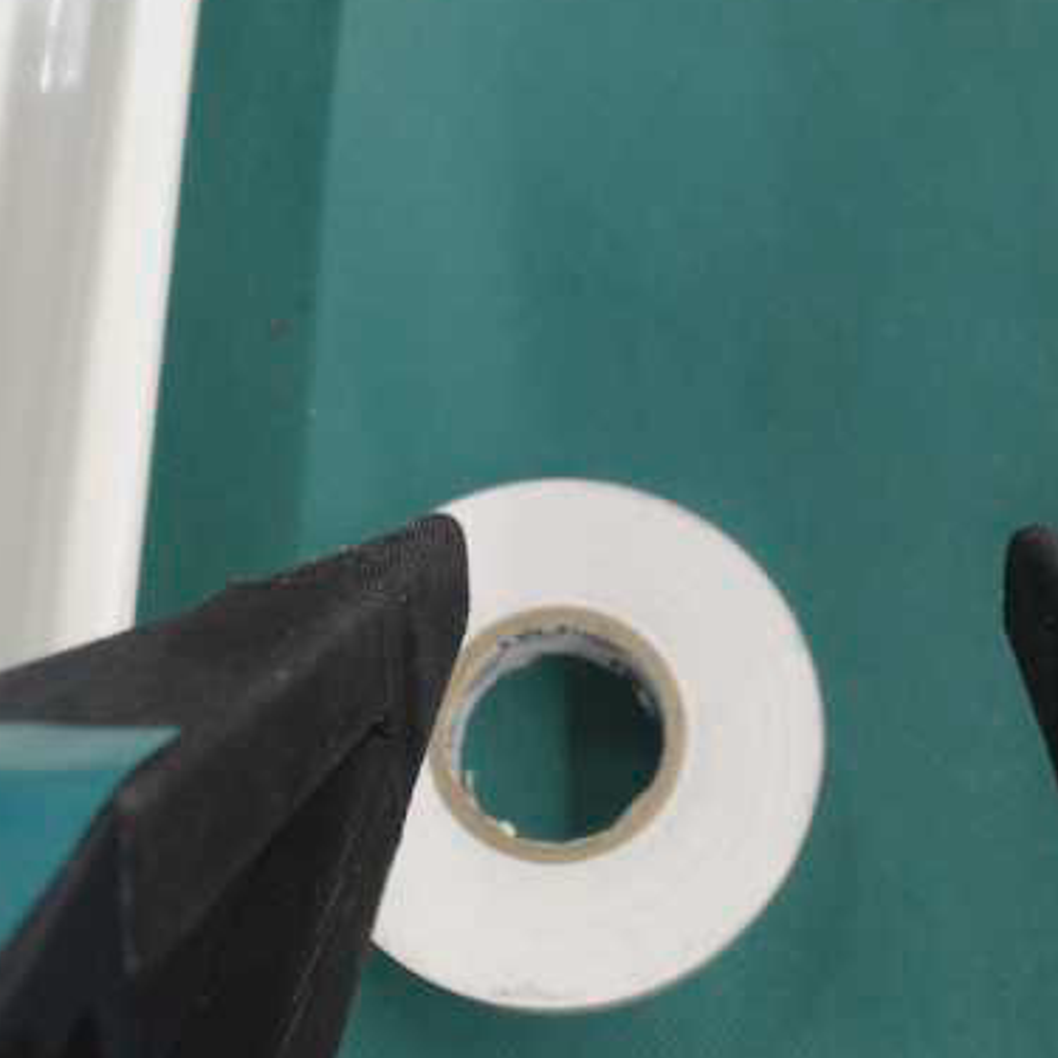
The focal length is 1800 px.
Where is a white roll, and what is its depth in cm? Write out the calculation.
Pixel: (613, 576)
Endpoints: (571, 1009), (658, 500)
Size in the image = sqrt((658 - 571)^2 + (1009 - 500)^2) = 516 px
True size ≈ 7.3 cm
Distance = focal length * true size / size in the image = 1800 * 7.3 / 516 = 25.5 cm
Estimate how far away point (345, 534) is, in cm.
28.2
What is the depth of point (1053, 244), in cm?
30.5
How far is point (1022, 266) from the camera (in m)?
0.303
